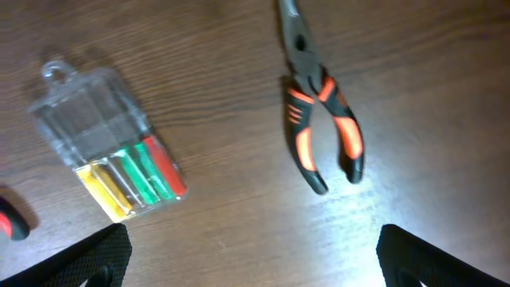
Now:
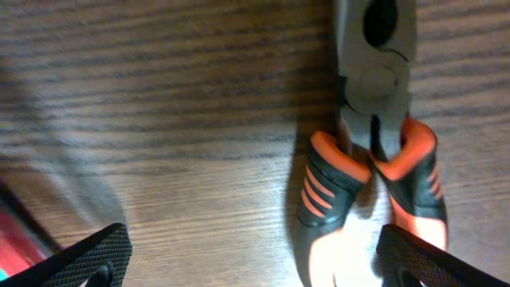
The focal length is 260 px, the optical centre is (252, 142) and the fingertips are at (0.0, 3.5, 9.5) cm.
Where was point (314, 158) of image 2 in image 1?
[290, 97]
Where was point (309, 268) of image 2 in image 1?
[299, 154]
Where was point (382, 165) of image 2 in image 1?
[317, 96]
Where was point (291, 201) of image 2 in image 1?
[287, 127]
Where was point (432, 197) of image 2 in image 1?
[342, 107]
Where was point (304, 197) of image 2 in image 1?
[290, 118]
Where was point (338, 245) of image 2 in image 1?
[310, 139]
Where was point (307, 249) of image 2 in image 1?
[296, 142]
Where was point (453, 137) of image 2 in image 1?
[353, 84]
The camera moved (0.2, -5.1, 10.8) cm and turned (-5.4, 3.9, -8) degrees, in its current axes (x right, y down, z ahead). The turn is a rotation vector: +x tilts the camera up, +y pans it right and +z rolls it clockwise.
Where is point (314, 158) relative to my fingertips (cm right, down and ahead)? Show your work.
Same point in image 1: (290, 97)
Lens distortion: small
With the camera's turn undone = (290, 97) rotated by (5.4, -3.9, 8) degrees = (280, 76)
Shift in y = 76 - 158 = -82 px
Pixels from centre = 76 - 142 = -66 px
Depth = (focal length × move down - pixels from centre × move ahead) / shift = (260 × (-5.1) - (-66) × 10.8) / (-82) = (-1326 - (-712.8)) / (-82) = -613.2 / (-82) = 7.5 cm
Right of the camera = (x - centre x) × depth / focal length = (314 - 252) × 7.5 / 260 = 1.8 cm
Down from the camera = (y - centre y) × depth / focal length = (158 - 142) × 7.5 / 260 = 0.5 cm
From the fingertips = (right, down, depth) - fingertips = (1.8, 0.5, 7.5) - (0.0, 3.5, 9.5) = (1.8, -3.0, -2.0) cm
Between the fingers? no
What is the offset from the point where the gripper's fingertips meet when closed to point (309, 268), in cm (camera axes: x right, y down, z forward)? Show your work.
Same point in image 1: (299, 154)
Lens distortion: small
With the camera's turn undone = (299, 154) rotated by (5.4, -3.9, 8) degrees = (281, 135)
Shift in y = 135 - 268 = -133 px
Pixels from centre = 135 - 142 = -7 px
Depth = (focal length × move down - pixels from centre × move ahead) / shift = (260 × (-5.1) - (-7) × 10.8) / (-133) = (-1326 - (-75.6)) / (-133) = -1250.4 / (-133) = 9.4 cm
Right of the camera = (x - centre x) × depth / focal length = (309 - 252) × 9.4 / 260 = 2.1 cm
Down from the camera = (y - centre y) × depth / focal length = (268 - 142) × 9.4 / 260 = 4.6 cm
From the fingertips = (right, down, depth) - fingertips = (2.1, 4.6, 9.4) - (0.0, 3.5, 9.5) = (2.1, 1.1, -0.1) cm
Between the fingers? maybe
